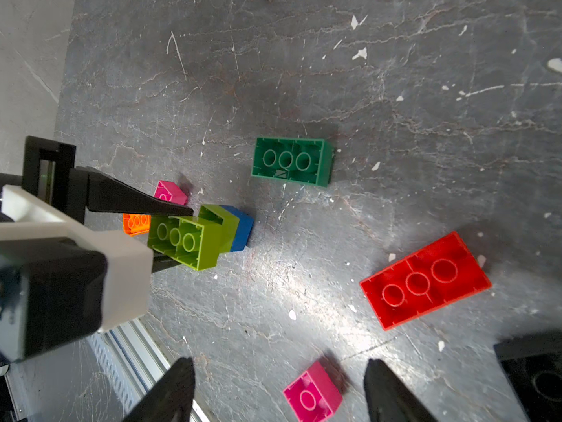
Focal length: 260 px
Measure the straight-line distance from the blue brick at <242, 231> to the spot at pixel <132, 395>. In metres, please. No need to be exact. Number only.
Answer: 0.31
the camera and the pink brick at <311, 396> more than 0.5 metres apart?
Answer: No.
the blue brick at <242, 231> vs the red brick at <423, 281>, which is further away
Answer: blue brick
Which one is closer up, the spot at pixel <101, 380> or the spot at pixel <7, 35>?
Answer: spot at pixel <101, 380>
What's the camera-distance offset of the spot at pixel <132, 395> beyond the spot at pixel <255, 7>? In metres, please. No need to be exact. Number only.
Answer: 0.11
Work out how far the spot at pixel <478, 7> is from the camera's viewpoint. In metres, please. No need to be exact. Number only.
Answer: 0.17
